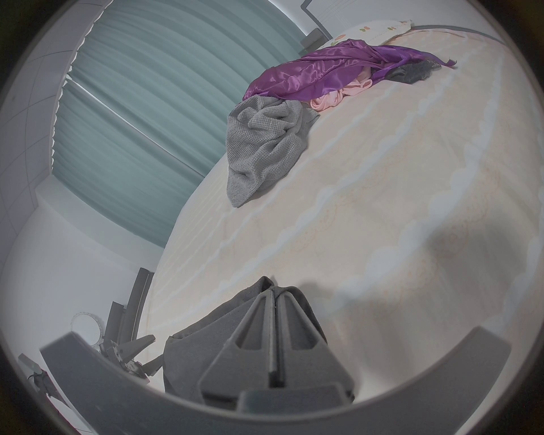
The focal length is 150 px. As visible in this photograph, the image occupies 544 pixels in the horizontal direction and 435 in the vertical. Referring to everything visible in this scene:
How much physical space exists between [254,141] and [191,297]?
0.297 meters

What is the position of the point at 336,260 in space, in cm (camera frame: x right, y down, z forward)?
(4.8, 3.1, 10.1)

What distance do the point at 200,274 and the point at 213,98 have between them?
1433 millimetres

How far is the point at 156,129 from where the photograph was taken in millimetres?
1061

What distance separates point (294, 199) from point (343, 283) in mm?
106

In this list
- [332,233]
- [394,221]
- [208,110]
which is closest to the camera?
[394,221]

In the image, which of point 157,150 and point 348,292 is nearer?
point 348,292

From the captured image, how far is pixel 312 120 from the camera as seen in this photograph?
0.812 feet

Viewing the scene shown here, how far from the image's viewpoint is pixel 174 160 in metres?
1.308

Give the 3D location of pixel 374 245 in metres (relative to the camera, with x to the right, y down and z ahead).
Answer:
(0.069, 0.018, 0.085)

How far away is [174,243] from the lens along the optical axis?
0.663 meters

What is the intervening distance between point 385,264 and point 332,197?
0.245ft

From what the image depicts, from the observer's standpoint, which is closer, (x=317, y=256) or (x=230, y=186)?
(x=317, y=256)

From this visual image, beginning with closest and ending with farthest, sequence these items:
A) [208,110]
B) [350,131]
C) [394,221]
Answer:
[394,221], [350,131], [208,110]

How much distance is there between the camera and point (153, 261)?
1908 millimetres

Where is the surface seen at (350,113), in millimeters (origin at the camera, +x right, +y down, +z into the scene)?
(120, -159, 178)

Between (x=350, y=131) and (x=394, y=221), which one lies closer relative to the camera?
(x=394, y=221)

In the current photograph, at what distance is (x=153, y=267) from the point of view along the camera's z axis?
1.867 m

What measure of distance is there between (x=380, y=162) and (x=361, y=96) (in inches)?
7.07

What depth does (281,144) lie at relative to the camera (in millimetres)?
196

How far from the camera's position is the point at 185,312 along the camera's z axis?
225mm

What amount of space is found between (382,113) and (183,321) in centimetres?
45.1

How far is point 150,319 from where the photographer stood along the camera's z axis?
405 millimetres
